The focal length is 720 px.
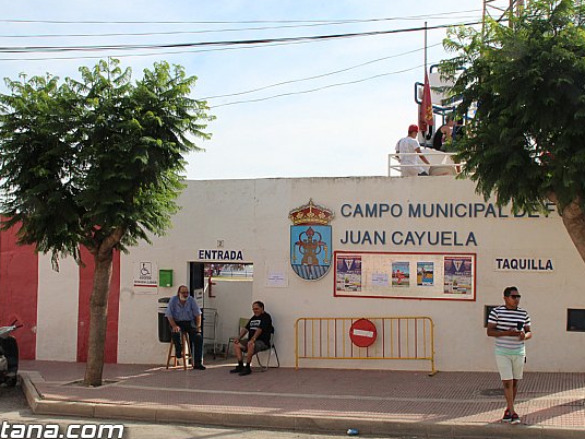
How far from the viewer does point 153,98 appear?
38.9ft

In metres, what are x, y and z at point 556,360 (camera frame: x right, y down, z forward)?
(4.64, 2.49, 12.48)

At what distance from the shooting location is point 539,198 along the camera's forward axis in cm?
1023

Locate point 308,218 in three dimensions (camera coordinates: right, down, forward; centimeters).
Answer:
(31, -1, 1416)

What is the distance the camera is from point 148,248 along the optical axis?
1529 cm

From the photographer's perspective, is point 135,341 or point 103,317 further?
point 135,341

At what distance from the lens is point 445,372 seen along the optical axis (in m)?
13.0

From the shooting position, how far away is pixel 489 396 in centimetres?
1082

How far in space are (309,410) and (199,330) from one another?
4704mm

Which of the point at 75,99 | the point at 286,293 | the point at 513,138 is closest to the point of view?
the point at 513,138

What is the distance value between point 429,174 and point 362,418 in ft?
21.0

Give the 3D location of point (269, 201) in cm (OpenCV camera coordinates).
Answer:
(-47, -36, 1449)

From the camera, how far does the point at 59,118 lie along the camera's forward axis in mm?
11873

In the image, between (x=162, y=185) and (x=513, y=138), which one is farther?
(x=162, y=185)

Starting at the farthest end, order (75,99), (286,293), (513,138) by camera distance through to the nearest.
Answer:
(286,293) > (75,99) > (513,138)

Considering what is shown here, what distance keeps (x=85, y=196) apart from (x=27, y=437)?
3936mm

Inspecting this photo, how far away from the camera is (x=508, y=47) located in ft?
32.0

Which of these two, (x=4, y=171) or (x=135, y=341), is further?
(x=135, y=341)

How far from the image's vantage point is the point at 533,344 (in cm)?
1261

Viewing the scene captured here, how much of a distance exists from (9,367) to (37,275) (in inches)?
151

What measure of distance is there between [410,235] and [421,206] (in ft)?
1.88

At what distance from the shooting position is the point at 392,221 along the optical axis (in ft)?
44.7

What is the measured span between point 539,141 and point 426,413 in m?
4.09
